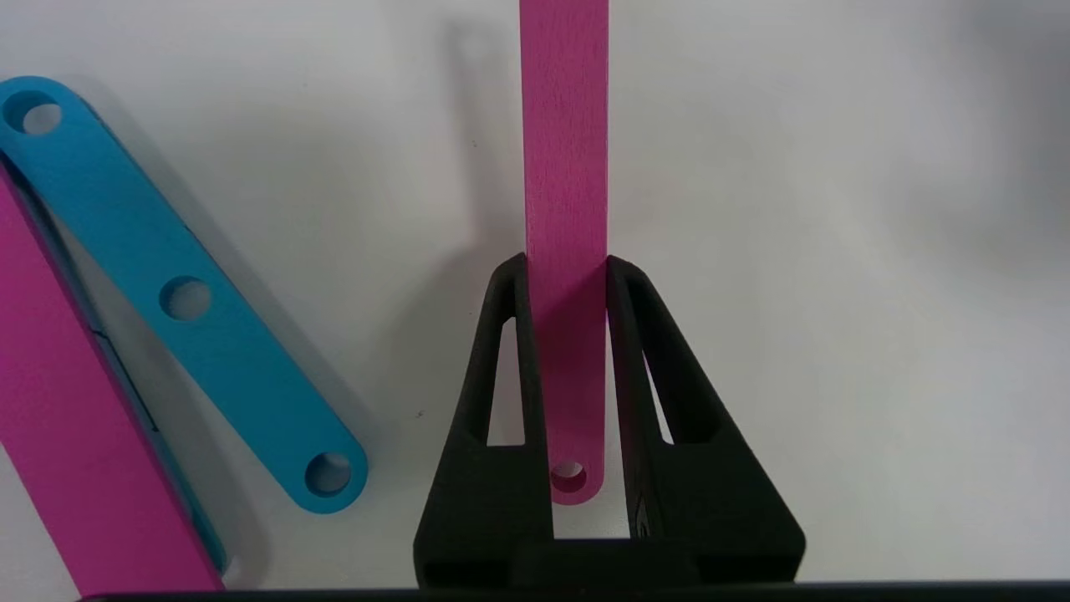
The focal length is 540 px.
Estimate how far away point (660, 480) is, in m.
0.07
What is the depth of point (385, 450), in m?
0.13
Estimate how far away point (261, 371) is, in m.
0.12
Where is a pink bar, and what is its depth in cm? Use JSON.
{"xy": [563, 23], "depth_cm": 10.5}
